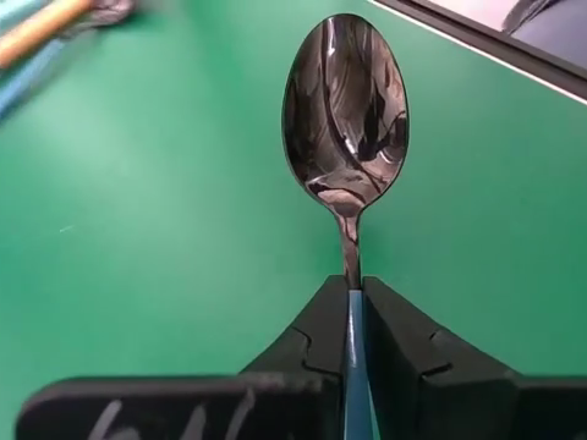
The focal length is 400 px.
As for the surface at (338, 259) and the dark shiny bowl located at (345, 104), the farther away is the surface at (338, 259).
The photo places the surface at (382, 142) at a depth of twelve centimetres.
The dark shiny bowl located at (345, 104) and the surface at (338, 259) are six centimetres apart.
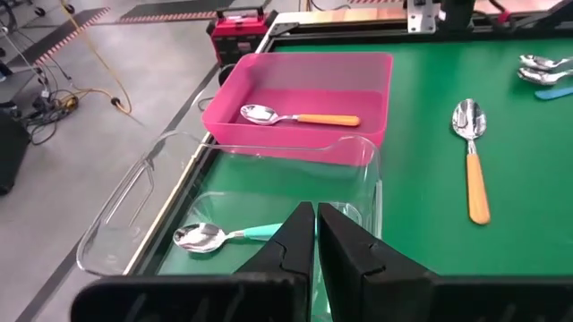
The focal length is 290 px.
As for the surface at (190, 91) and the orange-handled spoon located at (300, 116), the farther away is the surface at (190, 91).
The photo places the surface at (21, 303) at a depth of one hundred twenty-eight centimetres.
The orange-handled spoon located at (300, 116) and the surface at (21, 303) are one hundred sixty-two centimetres apart.
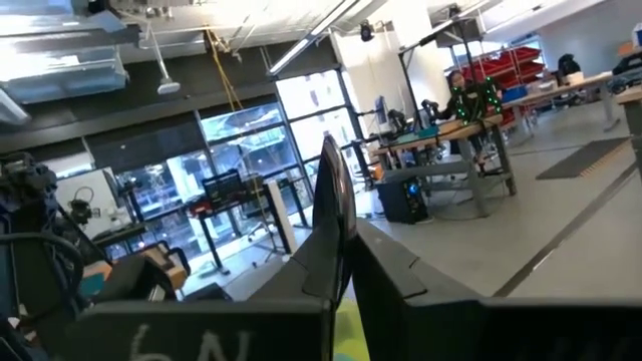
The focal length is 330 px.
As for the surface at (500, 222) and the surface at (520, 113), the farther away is the surface at (520, 113).
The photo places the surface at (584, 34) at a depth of four hundred forty-seven centimetres.
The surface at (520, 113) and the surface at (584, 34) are one hundred twenty-eight centimetres apart.
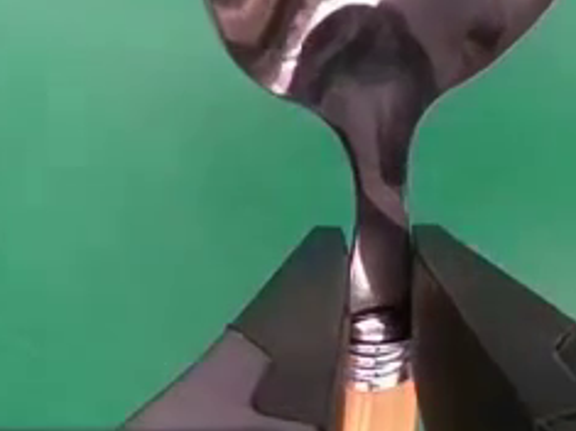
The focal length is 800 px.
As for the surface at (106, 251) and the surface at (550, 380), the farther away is the surface at (106, 251).
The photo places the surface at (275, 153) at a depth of nineteen centimetres.
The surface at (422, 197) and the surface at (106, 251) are eight centimetres apart.
